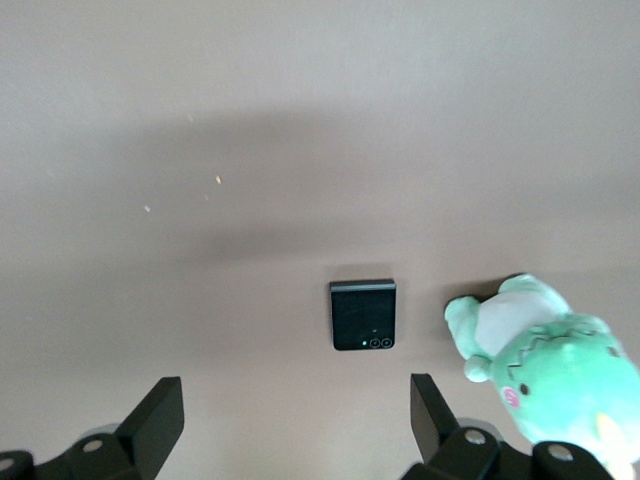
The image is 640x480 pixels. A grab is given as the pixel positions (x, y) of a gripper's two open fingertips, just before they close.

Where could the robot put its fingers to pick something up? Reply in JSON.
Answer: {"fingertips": [[323, 316], [403, 312]]}

